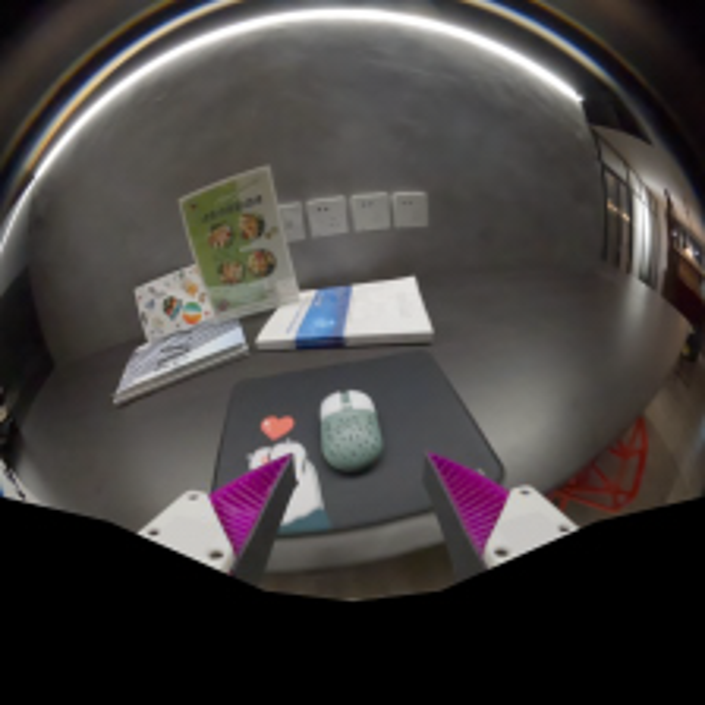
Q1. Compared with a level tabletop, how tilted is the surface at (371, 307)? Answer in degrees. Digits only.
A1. 3

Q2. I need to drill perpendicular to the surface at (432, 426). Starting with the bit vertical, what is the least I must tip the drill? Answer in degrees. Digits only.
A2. 1

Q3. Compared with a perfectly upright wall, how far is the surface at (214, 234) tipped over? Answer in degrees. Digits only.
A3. 0

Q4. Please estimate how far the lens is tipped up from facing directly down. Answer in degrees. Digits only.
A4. 58

